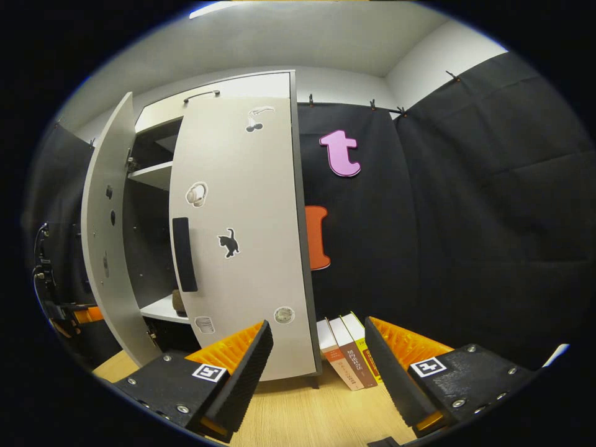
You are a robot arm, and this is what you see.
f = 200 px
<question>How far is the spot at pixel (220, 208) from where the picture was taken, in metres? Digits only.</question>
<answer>0.407</answer>
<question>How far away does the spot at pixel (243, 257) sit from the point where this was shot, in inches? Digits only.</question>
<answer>15.9</answer>
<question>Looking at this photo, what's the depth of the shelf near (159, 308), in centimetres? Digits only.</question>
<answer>44.5</answer>
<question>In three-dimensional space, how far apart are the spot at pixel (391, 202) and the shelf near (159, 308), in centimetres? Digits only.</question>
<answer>113.4</answer>
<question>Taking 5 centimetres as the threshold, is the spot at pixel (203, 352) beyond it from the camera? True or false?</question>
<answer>True</answer>
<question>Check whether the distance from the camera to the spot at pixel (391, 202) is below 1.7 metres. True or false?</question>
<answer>True</answer>
